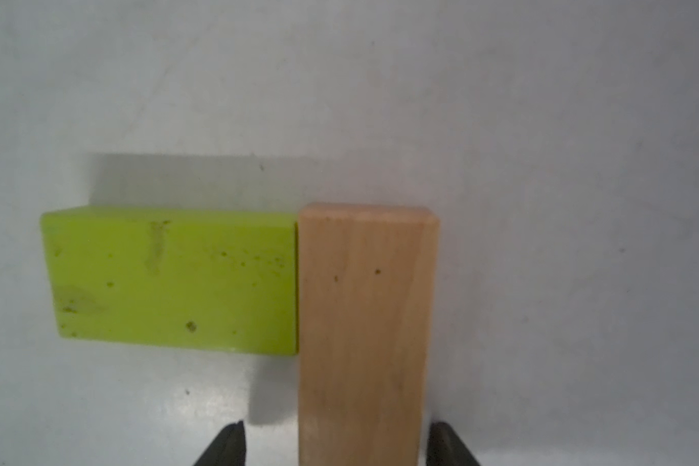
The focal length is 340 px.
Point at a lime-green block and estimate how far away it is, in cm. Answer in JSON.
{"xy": [171, 280], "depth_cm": 7.8}
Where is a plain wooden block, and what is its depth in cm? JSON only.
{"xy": [363, 365], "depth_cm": 7.7}
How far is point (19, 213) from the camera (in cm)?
9.3
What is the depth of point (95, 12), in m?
0.079
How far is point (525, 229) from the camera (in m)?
0.080
